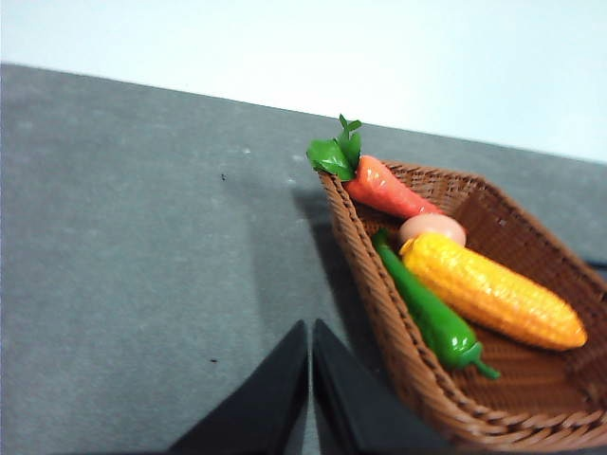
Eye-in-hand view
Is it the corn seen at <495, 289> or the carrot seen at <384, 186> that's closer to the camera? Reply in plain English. The corn is closer to the camera.
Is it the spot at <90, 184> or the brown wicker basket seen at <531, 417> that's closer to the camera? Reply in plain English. The brown wicker basket seen at <531, 417> is closer to the camera.
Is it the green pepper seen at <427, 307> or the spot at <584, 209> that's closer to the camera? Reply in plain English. The green pepper seen at <427, 307> is closer to the camera.
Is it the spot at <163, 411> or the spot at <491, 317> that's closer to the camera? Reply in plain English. The spot at <163, 411> is closer to the camera.
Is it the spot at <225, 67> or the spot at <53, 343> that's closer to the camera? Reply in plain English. The spot at <53, 343> is closer to the camera.
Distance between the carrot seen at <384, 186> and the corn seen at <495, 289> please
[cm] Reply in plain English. The distance is about 13.1 centimeters.
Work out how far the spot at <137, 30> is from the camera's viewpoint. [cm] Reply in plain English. The camera is 62.5 centimeters from the spot at <137, 30>.
